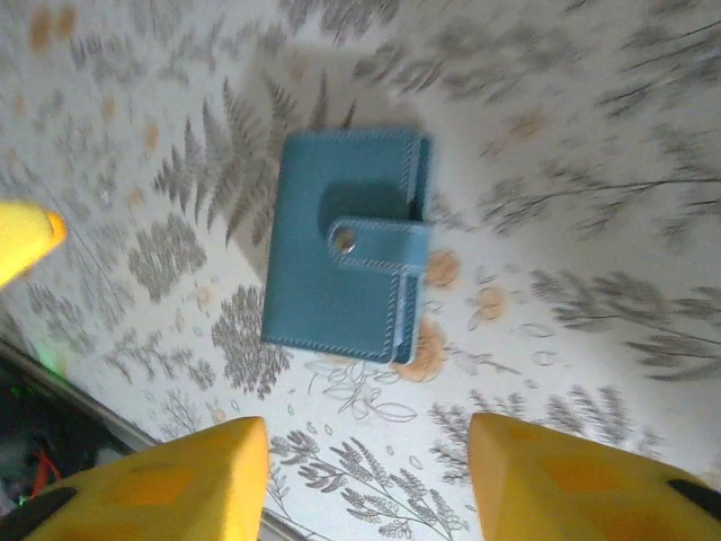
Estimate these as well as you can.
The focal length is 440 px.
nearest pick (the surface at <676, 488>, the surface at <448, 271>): The surface at <676, 488>
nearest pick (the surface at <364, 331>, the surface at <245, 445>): The surface at <245, 445>
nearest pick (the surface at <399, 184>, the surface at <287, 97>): The surface at <399, 184>
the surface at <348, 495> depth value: 21.4cm
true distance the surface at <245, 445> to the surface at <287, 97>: 20.9cm
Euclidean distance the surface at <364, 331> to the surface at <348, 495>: 8.6cm
